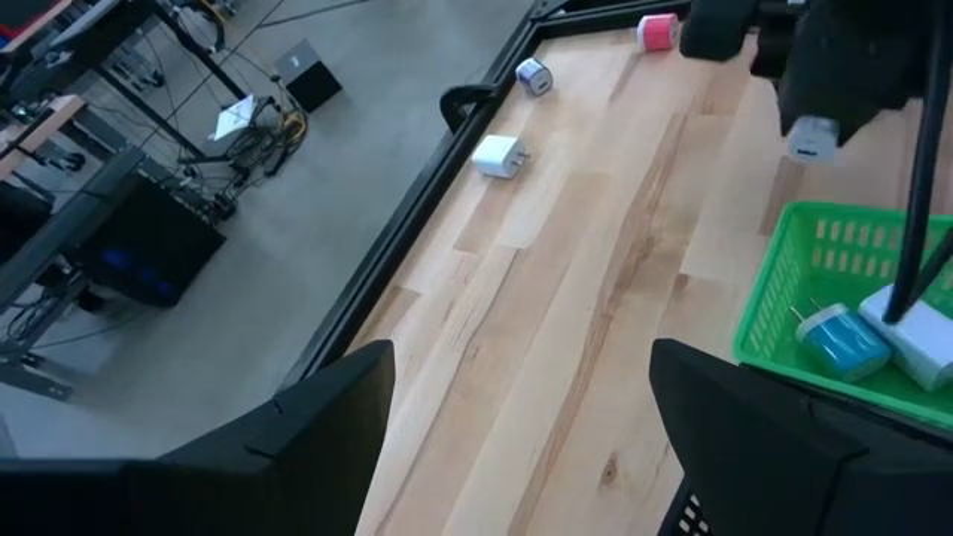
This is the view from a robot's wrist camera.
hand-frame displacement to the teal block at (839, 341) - right: 18.7 centimetres, down: 7.0 centimetres and forward: 13.8 centimetres
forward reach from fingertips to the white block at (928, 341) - 11.9 centimetres
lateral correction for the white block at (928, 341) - right
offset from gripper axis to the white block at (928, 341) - right: 21.5 centimetres and down: 6.0 centimetres
